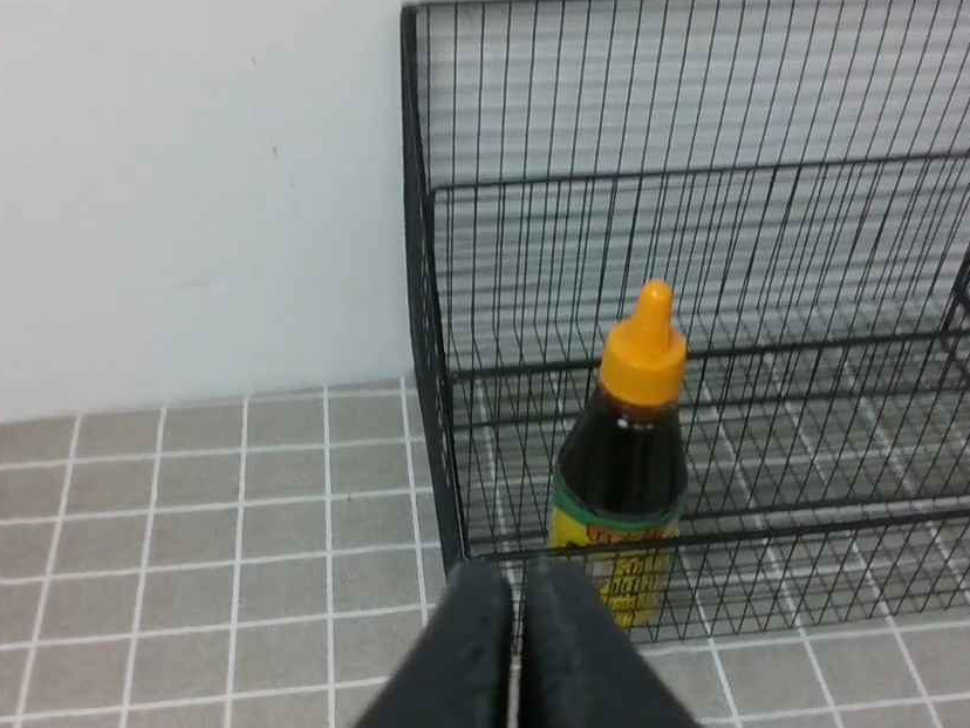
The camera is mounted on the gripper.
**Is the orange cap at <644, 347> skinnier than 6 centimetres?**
yes

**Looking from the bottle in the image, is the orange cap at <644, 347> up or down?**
up

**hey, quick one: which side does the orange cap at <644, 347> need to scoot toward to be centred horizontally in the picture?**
left

